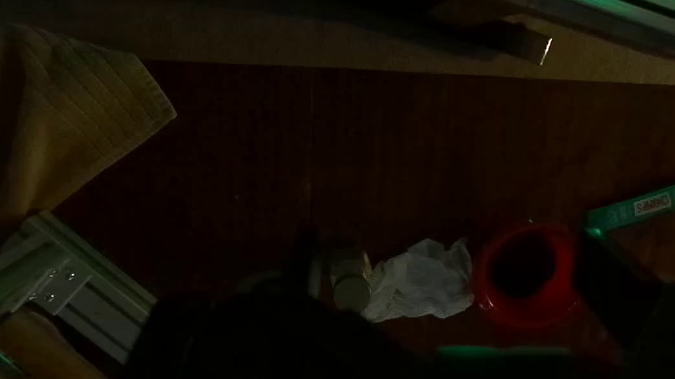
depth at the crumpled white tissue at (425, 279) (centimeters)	63.5
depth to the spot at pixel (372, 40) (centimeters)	54.6
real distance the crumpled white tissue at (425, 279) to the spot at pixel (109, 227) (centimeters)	41.7
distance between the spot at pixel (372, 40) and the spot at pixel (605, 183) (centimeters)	34.8
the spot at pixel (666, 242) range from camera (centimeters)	61.3
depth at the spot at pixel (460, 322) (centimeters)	65.2
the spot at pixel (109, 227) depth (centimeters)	61.5
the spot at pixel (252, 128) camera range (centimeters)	57.7
